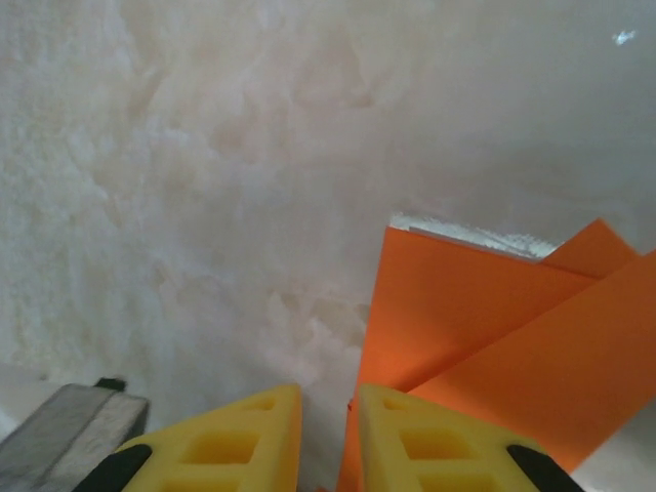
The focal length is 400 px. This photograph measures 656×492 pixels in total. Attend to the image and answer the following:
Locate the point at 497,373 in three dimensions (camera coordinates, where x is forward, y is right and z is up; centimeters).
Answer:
(10.1, 4.3, -3.1)

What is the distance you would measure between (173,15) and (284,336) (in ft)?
0.54

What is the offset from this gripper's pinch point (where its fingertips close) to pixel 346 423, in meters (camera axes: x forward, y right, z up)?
(0.048, 0.006, -0.026)

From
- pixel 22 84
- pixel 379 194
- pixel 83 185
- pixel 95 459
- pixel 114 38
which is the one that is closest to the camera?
pixel 95 459

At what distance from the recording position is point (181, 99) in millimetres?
193

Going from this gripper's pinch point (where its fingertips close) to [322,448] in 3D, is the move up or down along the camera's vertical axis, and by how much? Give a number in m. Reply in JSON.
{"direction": "down", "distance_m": 0.038}

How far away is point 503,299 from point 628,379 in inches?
1.21

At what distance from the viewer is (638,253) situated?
88 mm

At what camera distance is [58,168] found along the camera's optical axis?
0.30 metres

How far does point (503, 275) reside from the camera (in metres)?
0.10

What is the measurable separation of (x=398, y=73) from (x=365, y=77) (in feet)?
0.04

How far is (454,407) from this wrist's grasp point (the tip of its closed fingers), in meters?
0.04

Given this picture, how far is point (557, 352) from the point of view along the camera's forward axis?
0.09 m

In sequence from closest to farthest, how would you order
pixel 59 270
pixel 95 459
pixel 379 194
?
pixel 95 459, pixel 379 194, pixel 59 270

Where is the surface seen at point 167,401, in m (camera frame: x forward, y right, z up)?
(0.216, -0.087, -0.081)

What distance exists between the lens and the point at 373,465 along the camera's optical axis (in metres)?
0.07

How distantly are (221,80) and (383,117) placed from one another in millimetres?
86

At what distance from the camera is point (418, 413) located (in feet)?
0.24

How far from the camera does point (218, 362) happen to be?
0.608 ft

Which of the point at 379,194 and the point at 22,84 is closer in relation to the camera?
the point at 379,194

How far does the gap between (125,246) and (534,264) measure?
219mm

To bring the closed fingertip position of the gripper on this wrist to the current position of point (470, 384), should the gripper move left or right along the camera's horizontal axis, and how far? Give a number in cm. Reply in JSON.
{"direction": "right", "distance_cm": 3.7}

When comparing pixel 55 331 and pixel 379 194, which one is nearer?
pixel 379 194

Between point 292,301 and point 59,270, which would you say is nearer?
point 292,301

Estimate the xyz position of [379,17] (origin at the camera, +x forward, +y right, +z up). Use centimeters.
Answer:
(12.5, 1.6, 7.3)

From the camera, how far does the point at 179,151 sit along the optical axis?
0.20m

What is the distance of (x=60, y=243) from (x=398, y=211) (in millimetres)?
286
